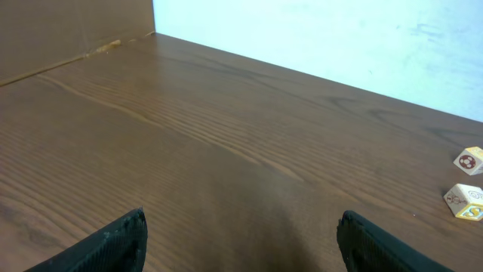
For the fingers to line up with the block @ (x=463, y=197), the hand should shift twenty-seven centimetres to the right.
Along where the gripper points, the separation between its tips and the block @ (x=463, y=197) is sixteen centimetres.
